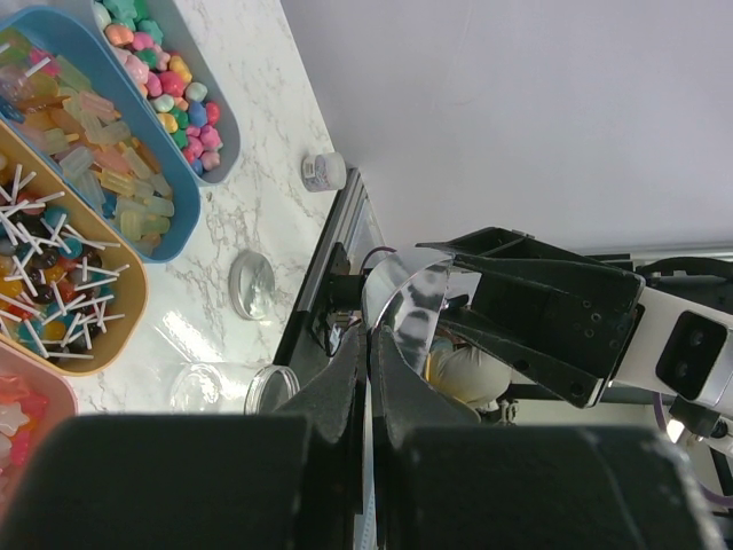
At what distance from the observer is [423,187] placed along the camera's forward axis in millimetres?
960

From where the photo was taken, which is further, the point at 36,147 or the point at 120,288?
the point at 120,288

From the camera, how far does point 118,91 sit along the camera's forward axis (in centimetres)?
34.9

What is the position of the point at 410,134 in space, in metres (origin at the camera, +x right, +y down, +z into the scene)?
(0.073, -0.277, 0.872)

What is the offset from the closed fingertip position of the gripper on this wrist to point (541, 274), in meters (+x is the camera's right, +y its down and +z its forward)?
(0.097, -0.020, 0.106)

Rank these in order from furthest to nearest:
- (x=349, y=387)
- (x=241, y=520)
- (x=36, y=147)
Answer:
(x=36, y=147) > (x=349, y=387) > (x=241, y=520)

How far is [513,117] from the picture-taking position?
0.802m

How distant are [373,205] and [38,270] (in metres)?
0.778

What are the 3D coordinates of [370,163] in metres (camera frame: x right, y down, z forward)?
(-0.006, -0.238, 0.940)

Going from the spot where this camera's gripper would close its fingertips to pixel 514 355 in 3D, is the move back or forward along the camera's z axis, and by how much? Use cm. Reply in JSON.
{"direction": "forward", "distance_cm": 12.4}

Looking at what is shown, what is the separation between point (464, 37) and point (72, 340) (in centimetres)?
69.1

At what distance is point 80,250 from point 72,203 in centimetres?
3.5

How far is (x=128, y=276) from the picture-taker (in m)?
0.351

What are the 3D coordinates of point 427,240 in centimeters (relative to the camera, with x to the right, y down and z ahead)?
(12.9, -8.7, 106.5)

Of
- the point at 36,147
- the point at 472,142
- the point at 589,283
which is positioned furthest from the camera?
the point at 472,142

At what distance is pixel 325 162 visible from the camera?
704 mm

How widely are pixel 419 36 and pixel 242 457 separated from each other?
2.667 ft

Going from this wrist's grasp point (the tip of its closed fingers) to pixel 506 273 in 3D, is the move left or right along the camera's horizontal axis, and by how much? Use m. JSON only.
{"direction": "right", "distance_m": 0.077}

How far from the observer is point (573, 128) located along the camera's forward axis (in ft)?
2.612

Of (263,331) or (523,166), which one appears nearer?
(263,331)

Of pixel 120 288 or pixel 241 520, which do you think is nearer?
pixel 241 520

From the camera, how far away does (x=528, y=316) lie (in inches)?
11.21

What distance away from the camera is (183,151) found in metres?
0.434

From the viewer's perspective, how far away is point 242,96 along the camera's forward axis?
565 millimetres

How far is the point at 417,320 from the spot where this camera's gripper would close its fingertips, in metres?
0.020

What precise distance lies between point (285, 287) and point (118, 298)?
1.022 ft

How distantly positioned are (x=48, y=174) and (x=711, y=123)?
0.919 metres
